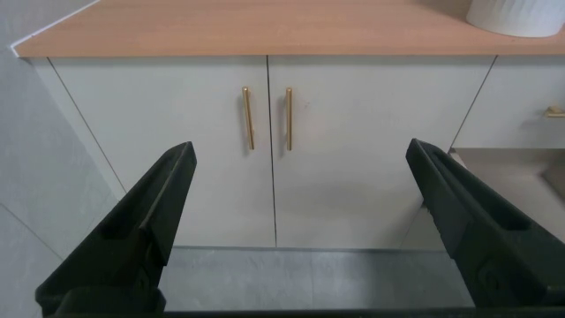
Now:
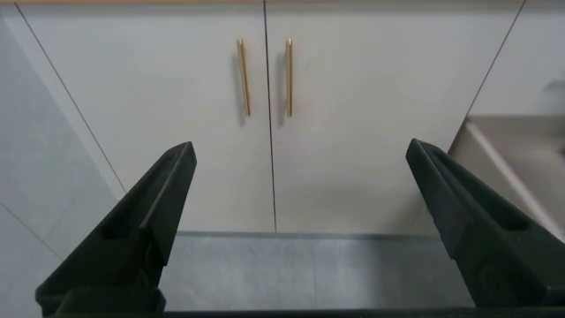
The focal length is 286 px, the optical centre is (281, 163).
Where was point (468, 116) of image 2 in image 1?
[452, 147]
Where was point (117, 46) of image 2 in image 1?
[134, 90]
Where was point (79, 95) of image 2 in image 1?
[97, 130]
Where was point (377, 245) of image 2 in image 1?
[373, 258]
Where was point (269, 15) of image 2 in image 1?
[272, 67]
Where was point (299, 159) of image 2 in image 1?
[298, 184]
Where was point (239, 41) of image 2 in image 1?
[244, 89]
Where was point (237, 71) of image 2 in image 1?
[241, 111]
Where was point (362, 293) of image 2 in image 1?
[358, 304]
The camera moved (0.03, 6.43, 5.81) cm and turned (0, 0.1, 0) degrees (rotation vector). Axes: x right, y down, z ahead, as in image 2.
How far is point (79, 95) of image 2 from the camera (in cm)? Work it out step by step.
In image 1: (97, 130)
Lens distortion: small
Corrected for the turn = (97, 130) rotated by (0, -0.1, 0) degrees = (96, 130)
Shift in y = 130 - 95 = 35 px
Pixels from centre = 130 - 163 = -33 px
Depth = (focal length * move down - pixels from centre * move ahead) / shift = (286 * 6.43 - (-33) * 5.81) / 35 = (1838.98 - (-191.73)) / 35 = 2030.71 / 35 = 58.0 cm
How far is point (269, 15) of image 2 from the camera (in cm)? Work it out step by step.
In image 1: (272, 67)
Lens distortion: small
Corrected for the turn = (272, 67) rotated by (0, -0.1, 0) degrees = (272, 67)
Shift in y = 67 - 15 = 52 px
Pixels from centre = 67 - 163 = -96 px
Depth = (focal length * move down - pixels from centre * move ahead) / shift = (286 * 6.43 - (-96) * 5.81) / 52 = (1838.98 - (-557.76)) / 52 = 2396.74 / 52 = 46.1 cm
